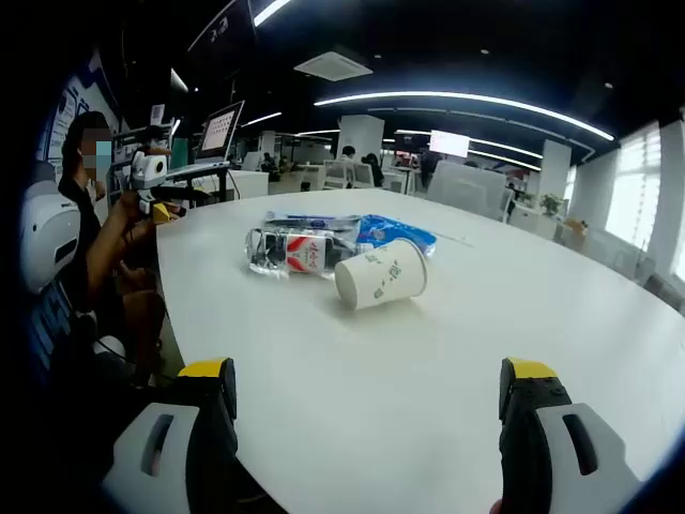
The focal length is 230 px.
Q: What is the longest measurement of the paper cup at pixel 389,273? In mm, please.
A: 100mm.
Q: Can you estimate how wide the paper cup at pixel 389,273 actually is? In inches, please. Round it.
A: 2in.
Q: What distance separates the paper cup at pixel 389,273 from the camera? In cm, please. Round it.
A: 23cm.
